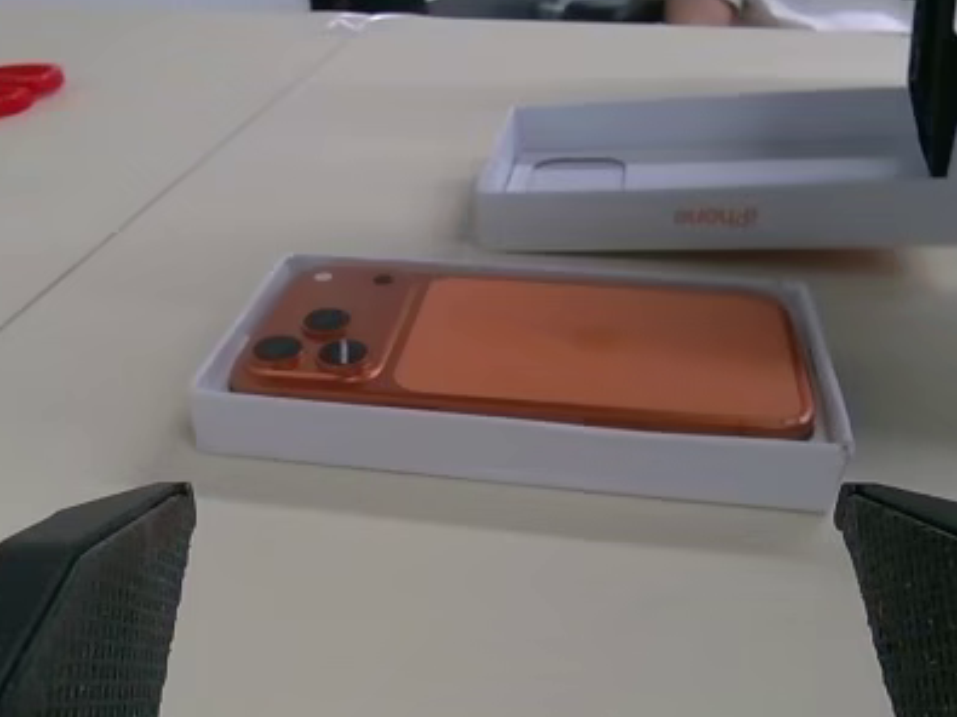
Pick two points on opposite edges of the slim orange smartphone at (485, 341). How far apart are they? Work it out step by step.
Real size ≈ 15.5 cm
Edge pixels: (263, 322), (808, 371)
Size in the image = sqrt((808 - 263)^2 + (371 - 322)^2) = 547 px
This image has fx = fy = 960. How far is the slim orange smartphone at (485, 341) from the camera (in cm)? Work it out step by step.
Distance from the camera = focal length * real size / size in the image = 960 * 15.5 / 547 = 27.2 cm
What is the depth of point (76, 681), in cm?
7.2
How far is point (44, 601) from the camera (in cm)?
6.9
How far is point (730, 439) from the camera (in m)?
0.237
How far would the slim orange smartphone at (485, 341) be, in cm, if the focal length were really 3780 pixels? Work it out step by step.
Distance from the camera = focal length * real size / size in the image = 3780 * 15.5 / 547 = 107.1 cm
